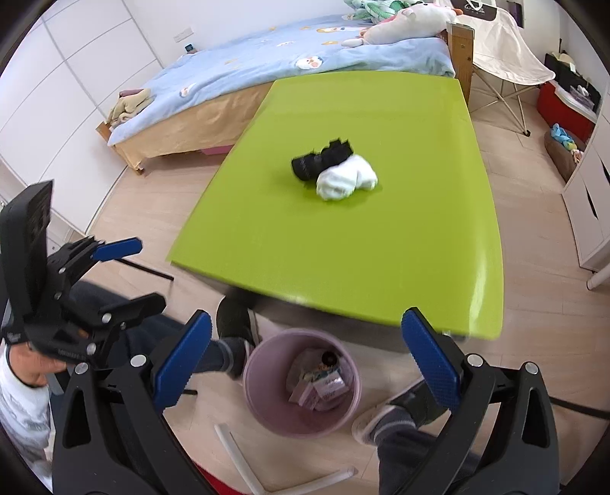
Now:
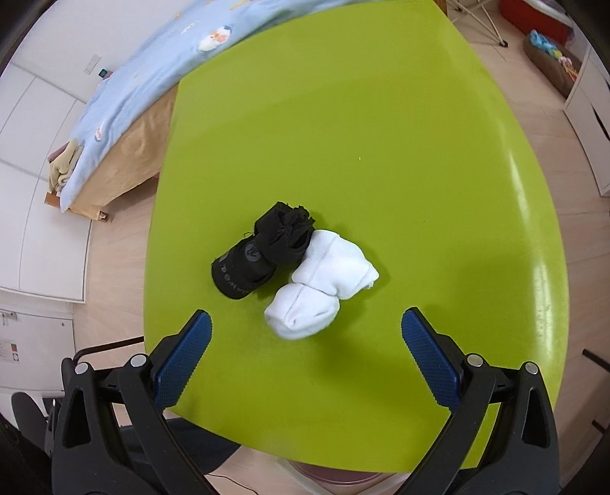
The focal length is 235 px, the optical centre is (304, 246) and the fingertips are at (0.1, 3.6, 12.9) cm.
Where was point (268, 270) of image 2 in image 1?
[321, 169]
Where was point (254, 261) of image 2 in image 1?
[318, 162]
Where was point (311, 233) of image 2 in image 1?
[348, 155]
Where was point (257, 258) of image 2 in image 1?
[320, 160]
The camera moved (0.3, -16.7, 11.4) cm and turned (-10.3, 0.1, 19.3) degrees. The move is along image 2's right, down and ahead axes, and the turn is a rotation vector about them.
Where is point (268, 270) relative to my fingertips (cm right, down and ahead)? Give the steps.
Same point in image 1: (321, 169)
Lens distortion: small
With the camera's turn undone = (321, 169) rotated by (10.3, -0.1, -19.3) degrees = (286, 118)
Parallax in y = 118 - 270 = -152 px
Pixels from centre = 118 - 246 = -128 px
Depth = (focal length * move down - pixels from centre * move ahead) / parallax = (235 * (-16.7) - (-128) * 11.4) / (-152) = (-3924.5 - (-1459.2)) / (-152) = -2465.3 / (-152) = 16.2 cm
Right of the camera = (x - centre x) * depth / focal length = (268 - 304) * 16.2 / 235 = -2.5 cm
Down from the camera = (y - centre y) * depth / focal length = (270 - 246) * 16.2 / 235 = 1.7 cm
Offset = (right, down, depth) - fingertips = (-2.5, 1.7, 16.2) - (0.1, 3.6, 12.9) = (-2.6, -1.9, 3.3) cm
Would the fingertips close on that exact spot? no
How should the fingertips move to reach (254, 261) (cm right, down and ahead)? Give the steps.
Same point in image 1: (318, 162)
Lens distortion: small
With the camera's turn undone = (318, 162) rotated by (10.3, -0.1, -19.3) degrees = (280, 111)
Parallax in y = 111 - 261 = -150 px
Pixels from centre = 111 - 246 = -135 px
Depth = (focal length * move down - pixels from centre * move ahead) / parallax = (235 * (-16.7) - (-135) * 11.4) / (-150) = (-3924.5 - (-1539)) / (-150) = -2385.5 / (-150) = 15.9 cm
Right of the camera = (x - centre x) * depth / focal length = (254 - 304) * 15.9 / 235 = -3.4 cm
Down from the camera = (y - centre y) * depth / focal length = (261 - 246) * 15.9 / 235 = 1.0 cm
Offset = (right, down, depth) - fingertips = (-3.4, 1.0, 15.9) - (0.1, 3.6, 12.9) = (-3.5, -2.6, 3.0) cm
Would the fingertips close on that exact spot? no
